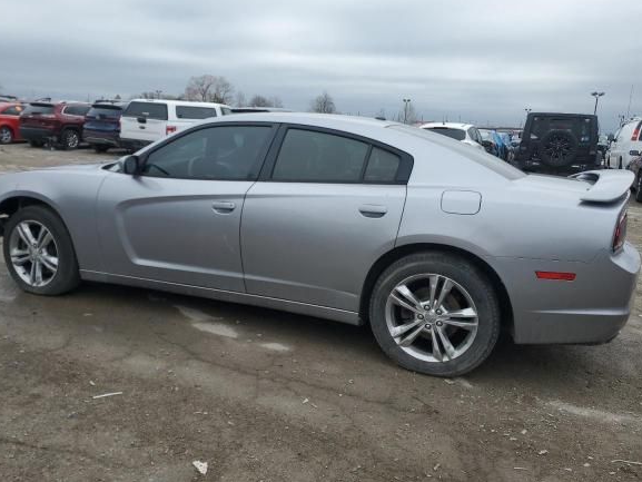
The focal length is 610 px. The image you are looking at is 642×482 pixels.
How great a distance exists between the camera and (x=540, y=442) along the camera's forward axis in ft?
9.84

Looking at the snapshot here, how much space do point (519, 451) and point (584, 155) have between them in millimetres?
12358

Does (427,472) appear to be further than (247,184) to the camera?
No

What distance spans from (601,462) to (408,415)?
0.91 m

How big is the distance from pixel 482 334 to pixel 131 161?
262cm

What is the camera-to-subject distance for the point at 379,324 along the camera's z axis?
12.1 ft

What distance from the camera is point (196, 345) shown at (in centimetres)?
389

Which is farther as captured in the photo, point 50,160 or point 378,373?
point 50,160

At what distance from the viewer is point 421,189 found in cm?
358

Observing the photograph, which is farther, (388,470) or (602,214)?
(602,214)

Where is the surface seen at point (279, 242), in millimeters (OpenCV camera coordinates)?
(-259, 7, 3812)

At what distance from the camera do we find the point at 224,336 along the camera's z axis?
406cm

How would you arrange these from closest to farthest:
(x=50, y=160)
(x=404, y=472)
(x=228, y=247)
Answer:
(x=404, y=472) < (x=228, y=247) < (x=50, y=160)

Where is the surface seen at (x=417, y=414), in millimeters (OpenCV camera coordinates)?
(506, 907, 3190)

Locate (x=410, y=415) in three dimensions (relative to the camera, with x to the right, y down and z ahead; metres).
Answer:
(0.46, 0.91, 3.17)

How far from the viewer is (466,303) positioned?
140 inches

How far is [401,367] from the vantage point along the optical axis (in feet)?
12.2

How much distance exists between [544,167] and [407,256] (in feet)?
38.2

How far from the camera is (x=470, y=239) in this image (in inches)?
134

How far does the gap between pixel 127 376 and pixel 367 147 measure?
6.48 feet

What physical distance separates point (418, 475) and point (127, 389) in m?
1.60

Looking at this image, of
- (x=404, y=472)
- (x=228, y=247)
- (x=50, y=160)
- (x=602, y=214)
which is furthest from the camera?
(x=50, y=160)

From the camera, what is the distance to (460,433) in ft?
9.95
